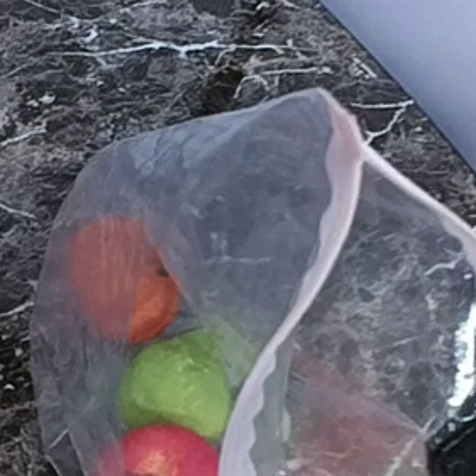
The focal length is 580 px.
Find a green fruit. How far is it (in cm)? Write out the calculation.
Location: (175, 383)
Opposite edges: (127, 372), (229, 389)
Size in the image = √((229 − 127)² + (389 − 372)²) = 103 px
Real size ≈ 5.9 cm
Distance = focal length × real size ÷ size in the image = 580 × 5.9 ÷ 103 = 33.2 cm
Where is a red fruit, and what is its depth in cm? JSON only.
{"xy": [163, 464], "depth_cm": 27.5}
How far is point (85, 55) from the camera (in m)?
0.530
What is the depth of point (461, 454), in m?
0.134
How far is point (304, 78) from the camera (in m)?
0.651
